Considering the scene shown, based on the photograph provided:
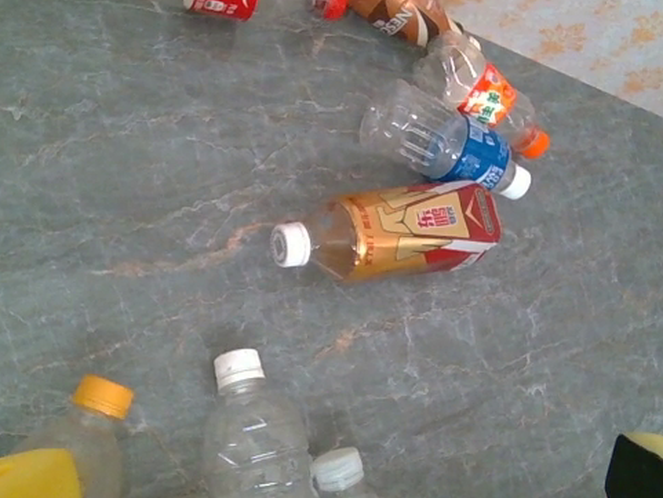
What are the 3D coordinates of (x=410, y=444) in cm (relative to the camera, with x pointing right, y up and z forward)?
(6.2, -15.4, 42.3)

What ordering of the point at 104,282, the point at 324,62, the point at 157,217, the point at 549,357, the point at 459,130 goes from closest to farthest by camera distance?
the point at 104,282 → the point at 157,217 → the point at 459,130 → the point at 324,62 → the point at 549,357

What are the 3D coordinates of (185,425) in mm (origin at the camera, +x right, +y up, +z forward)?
(-95, -115, 351)

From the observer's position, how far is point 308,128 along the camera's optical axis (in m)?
0.45

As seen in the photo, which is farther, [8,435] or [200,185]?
[200,185]

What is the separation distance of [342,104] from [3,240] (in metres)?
0.28

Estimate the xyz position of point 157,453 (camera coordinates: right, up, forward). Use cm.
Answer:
(-11.0, -12.9, 33.9)

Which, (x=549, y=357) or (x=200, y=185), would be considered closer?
(x=200, y=185)

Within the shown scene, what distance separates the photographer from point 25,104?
1.169 ft

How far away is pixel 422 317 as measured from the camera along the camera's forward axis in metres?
0.46

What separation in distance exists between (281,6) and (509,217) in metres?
0.29

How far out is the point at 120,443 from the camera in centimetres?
33.1

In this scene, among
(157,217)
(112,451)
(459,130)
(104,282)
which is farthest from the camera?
(459,130)

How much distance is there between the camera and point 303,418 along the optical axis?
38.8 centimetres

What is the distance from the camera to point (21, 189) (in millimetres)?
342

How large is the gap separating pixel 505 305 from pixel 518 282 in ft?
0.10

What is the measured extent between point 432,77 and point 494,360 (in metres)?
0.26

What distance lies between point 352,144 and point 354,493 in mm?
279

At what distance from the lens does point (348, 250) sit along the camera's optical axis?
0.38m

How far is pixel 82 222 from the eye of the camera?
0.35 m

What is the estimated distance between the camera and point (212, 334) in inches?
14.74

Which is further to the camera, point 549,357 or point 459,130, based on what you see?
point 549,357

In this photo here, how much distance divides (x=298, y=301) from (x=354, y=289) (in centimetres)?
5.1
